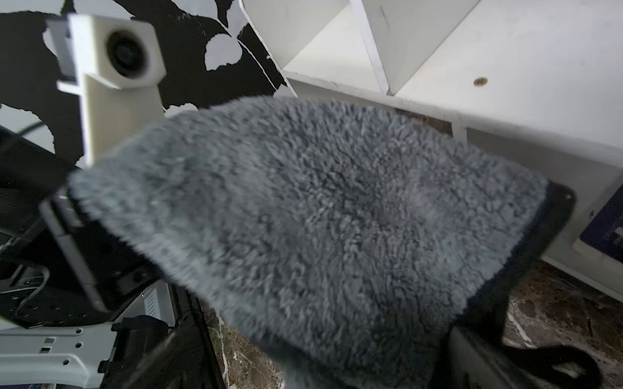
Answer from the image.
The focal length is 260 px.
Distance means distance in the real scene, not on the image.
The Euclidean distance from the point at column 530, row 130 to the point at column 92, row 326 measures 50.7 centimetres.
Weighing the point at column 254, row 68 against the point at column 132, row 386 for camera distance, the nearer is the point at column 132, row 386.
Along the camera's viewing axis, the point at column 318, row 13 is 31.8 centimetres out.
The depth gap between the point at column 511, row 116 and the farther point at column 92, row 326 is 21.9 centimetres.
The camera sees the point at column 530, row 130 at a depth of 12.8 centimetres.
From where the picture was taken, the point at column 610, row 84 is about 11.8 centimetres away.
The direct distance between the point at column 511, row 116 and the point at column 318, row 13 works out to 26.9 centimetres.
